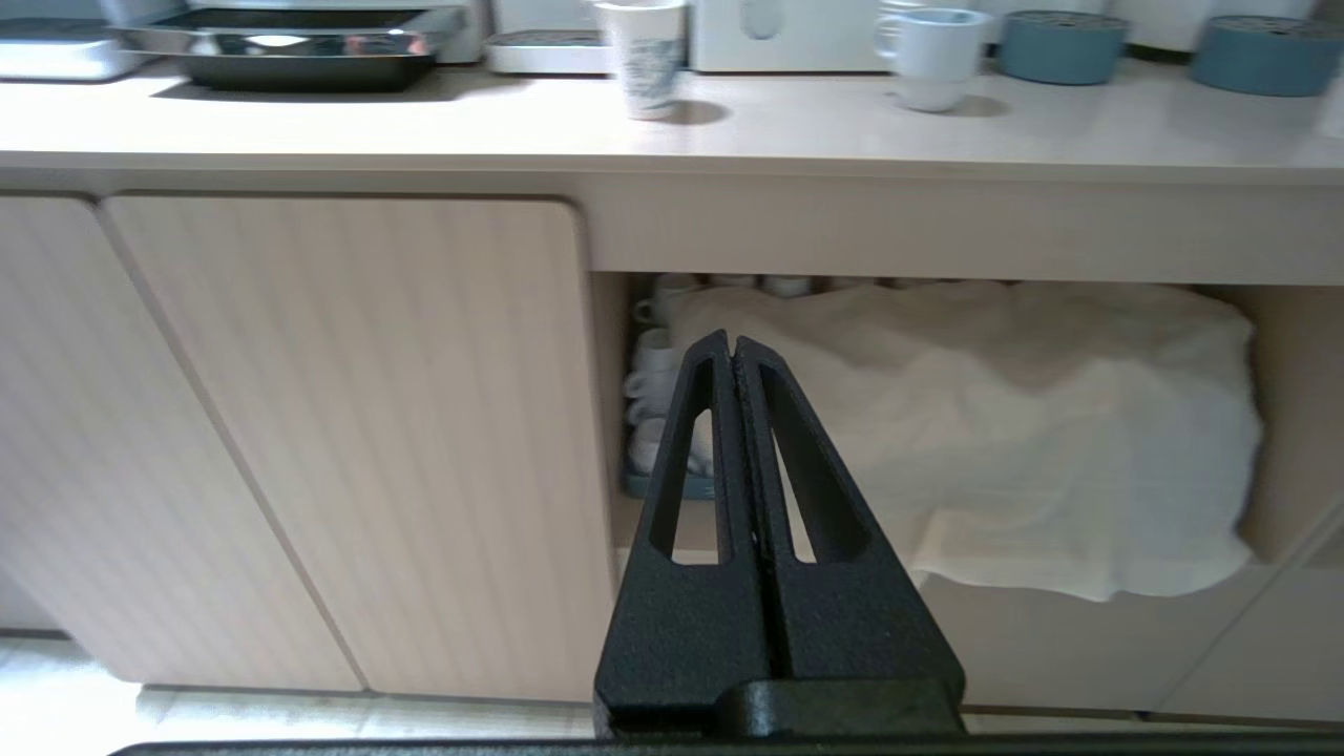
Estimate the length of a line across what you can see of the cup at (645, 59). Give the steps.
Actual span ≈ 6.1 cm
Edges: (608, 59), (681, 59)
Apparent span = 681 − 608 = 73 px
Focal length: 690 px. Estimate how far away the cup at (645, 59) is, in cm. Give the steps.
Depth = focal length × actual span ÷ apparent span = 690 × 6.1 ÷ 73 = 57.7 cm
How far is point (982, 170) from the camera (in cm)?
52.8
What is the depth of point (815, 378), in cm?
82.8
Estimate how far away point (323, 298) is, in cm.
61.4
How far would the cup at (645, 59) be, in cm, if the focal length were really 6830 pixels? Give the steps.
Depth = focal length × actual span ÷ apparent span = 6830 × 6.1 ÷ 73 = 570.7 cm
